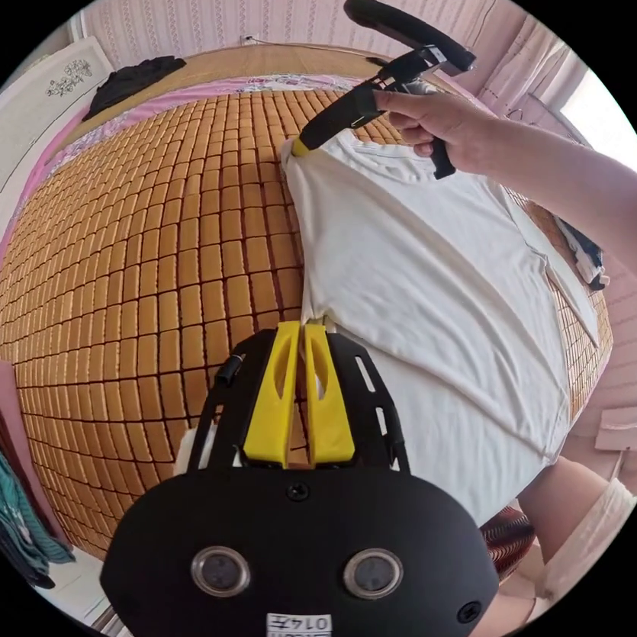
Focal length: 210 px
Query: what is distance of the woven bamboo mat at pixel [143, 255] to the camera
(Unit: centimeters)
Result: approx. 19.3 cm
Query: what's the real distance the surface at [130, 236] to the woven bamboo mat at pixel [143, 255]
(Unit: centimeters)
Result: approx. 4.5 cm
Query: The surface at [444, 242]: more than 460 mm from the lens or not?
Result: no
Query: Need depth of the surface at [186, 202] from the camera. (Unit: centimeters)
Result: approx. 21.7 cm
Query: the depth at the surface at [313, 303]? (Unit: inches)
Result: approx. 8.1 in
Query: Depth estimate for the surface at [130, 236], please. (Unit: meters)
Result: approx. 0.195 m
